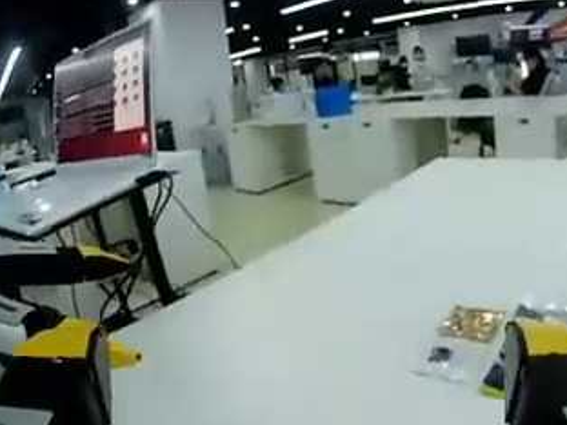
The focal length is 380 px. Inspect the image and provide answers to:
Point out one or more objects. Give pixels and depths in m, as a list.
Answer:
- gold packet (469, 322): 0.385 m

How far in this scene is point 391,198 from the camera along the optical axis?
2.801 feet

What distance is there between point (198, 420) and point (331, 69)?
5.152 metres

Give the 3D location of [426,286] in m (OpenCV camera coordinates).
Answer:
(0.187, 0.102, 0.482)

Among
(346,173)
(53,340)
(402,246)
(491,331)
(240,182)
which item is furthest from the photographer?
(240,182)

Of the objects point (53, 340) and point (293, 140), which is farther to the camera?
point (293, 140)

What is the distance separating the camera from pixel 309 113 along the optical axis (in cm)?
346.4

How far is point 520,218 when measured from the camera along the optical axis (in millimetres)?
602

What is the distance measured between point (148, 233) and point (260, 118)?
3175 millimetres

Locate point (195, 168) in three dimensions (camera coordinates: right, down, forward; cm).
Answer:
(-50.1, -24.5, 213.4)

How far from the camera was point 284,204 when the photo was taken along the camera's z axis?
3569 millimetres

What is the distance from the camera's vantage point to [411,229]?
66.9 centimetres

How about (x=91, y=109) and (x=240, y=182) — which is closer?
(x=91, y=109)

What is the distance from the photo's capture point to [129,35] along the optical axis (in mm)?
562

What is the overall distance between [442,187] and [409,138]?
2.201m

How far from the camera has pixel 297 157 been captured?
4178 mm

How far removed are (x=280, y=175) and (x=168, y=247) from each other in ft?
7.245

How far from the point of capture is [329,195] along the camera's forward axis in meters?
3.341
